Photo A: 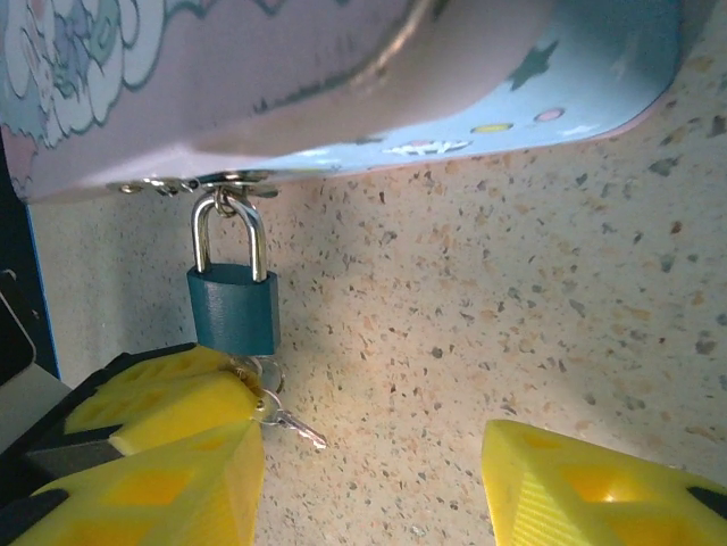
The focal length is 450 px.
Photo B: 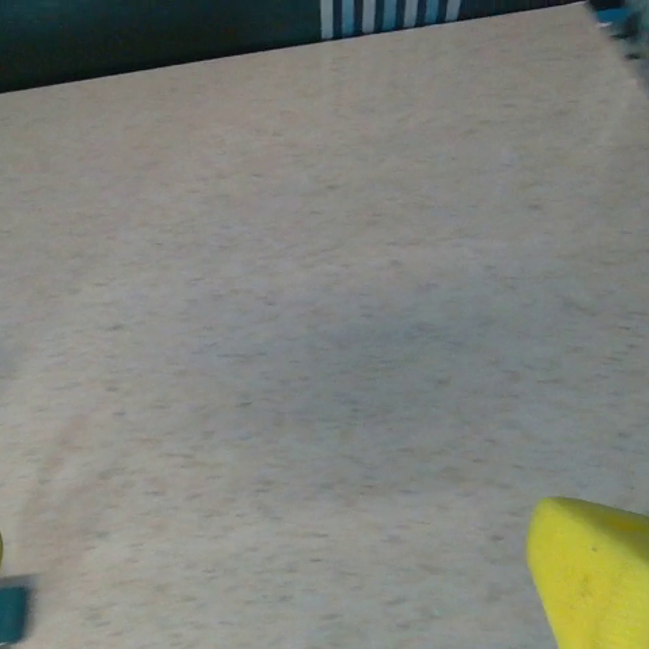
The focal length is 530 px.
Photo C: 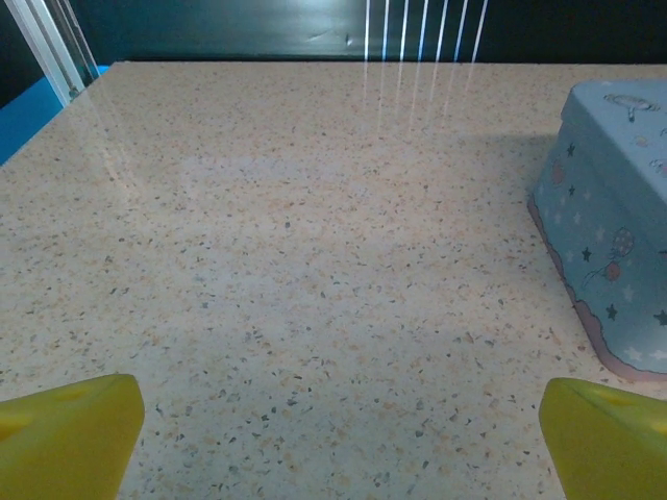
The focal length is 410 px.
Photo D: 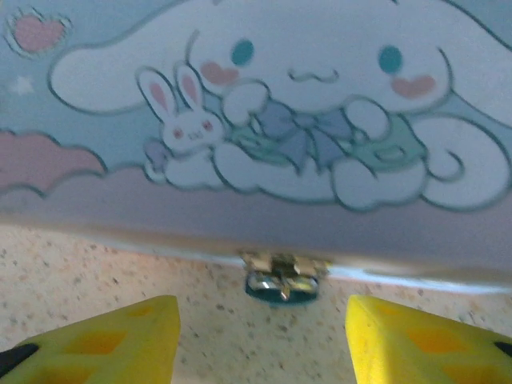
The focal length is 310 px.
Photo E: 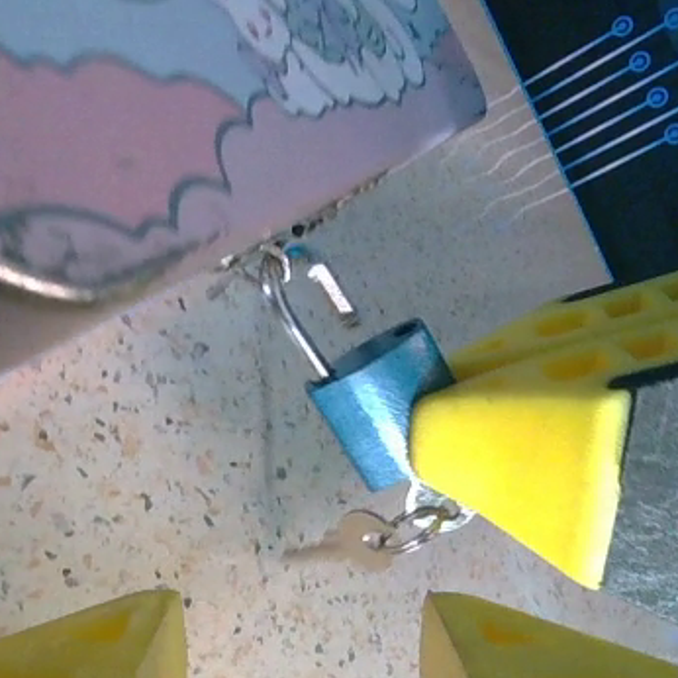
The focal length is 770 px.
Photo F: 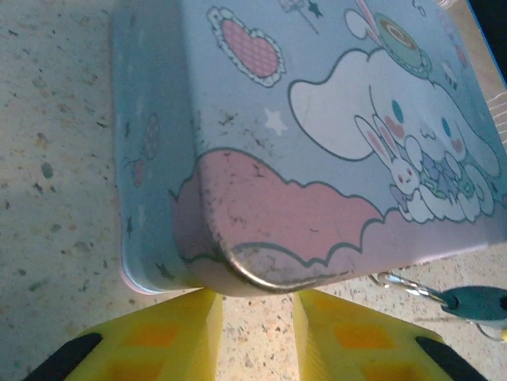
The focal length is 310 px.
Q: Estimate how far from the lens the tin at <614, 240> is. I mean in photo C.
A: Roughly 168 mm.
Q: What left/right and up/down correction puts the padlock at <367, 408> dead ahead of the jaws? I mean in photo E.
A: 11 mm right, 1 mm up.
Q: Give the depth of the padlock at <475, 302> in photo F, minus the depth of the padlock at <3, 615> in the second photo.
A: -151 mm.
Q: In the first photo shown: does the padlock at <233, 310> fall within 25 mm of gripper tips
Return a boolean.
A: False
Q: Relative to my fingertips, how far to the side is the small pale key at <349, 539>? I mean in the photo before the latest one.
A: 12 mm right.
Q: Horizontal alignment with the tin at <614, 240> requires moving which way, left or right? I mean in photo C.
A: Right.
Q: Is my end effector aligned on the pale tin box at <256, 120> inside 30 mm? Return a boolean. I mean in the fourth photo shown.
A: False
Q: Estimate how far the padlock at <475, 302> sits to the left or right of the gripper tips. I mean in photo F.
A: 75 mm right.
